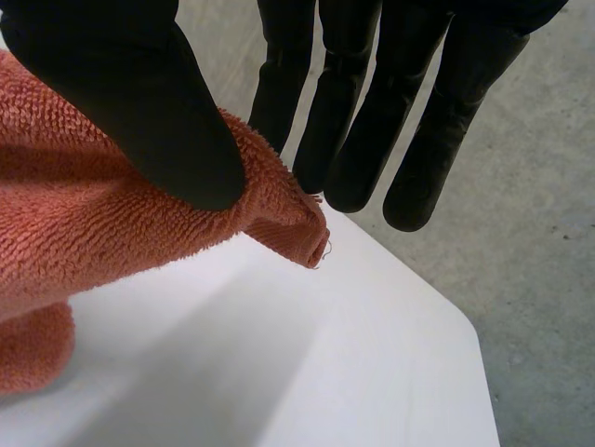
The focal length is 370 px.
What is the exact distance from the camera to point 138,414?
21.2cm

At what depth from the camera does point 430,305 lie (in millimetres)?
597

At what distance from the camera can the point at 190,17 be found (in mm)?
708

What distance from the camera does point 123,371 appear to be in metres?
0.226

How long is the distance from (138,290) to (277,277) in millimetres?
157

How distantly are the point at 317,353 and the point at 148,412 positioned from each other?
0.166m

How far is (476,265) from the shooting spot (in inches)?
25.43

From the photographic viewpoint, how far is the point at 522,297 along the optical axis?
0.633 metres

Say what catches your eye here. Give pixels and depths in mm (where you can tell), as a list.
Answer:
- tabletop [307,373]: 314 mm
- towel [94,224]

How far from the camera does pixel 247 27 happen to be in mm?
676

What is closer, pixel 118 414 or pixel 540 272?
pixel 118 414

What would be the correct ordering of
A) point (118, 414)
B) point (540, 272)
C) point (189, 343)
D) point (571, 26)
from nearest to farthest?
point (118, 414) → point (189, 343) → point (571, 26) → point (540, 272)

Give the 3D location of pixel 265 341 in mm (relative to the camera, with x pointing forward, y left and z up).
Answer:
(315, 25, -104)

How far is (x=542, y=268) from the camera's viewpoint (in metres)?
0.611

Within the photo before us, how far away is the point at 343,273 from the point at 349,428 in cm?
22.9

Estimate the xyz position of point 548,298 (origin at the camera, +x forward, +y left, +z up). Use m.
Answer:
(0.620, -0.434, -0.133)

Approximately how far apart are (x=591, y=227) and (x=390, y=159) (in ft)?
1.082
